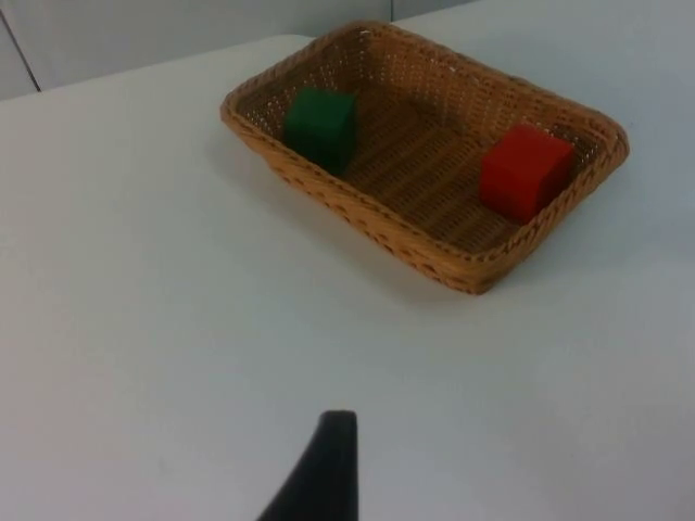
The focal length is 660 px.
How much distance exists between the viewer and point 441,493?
1.317 feet

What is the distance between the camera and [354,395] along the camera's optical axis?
447 mm

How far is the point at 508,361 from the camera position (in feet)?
1.500

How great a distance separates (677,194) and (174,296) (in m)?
0.412

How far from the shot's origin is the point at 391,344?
0.471 meters

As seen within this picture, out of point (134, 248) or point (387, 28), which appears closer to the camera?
point (134, 248)

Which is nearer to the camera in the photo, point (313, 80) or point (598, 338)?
point (598, 338)

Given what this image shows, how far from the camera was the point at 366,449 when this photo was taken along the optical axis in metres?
0.421

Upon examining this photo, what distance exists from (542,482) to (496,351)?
3.73 inches

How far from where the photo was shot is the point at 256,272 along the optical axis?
0.520m

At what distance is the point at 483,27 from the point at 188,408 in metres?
0.522

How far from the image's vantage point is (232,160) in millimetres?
609

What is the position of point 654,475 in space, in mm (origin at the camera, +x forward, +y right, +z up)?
(402, 180, -121)

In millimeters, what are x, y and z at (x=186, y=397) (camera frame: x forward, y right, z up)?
(452, -112, -84)

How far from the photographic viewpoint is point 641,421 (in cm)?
42.5

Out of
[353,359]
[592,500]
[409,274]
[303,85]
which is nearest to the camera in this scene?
[592,500]

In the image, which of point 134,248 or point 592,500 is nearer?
point 592,500

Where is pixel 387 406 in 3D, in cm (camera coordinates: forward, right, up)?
(44.0, 2.3, -8.8)

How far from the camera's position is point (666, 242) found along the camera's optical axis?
0.519 metres

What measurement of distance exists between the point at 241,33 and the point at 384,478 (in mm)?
516

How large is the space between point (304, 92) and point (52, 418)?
316 millimetres

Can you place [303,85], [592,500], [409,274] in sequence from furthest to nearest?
[303,85]
[409,274]
[592,500]

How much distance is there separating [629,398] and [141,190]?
42.5 cm
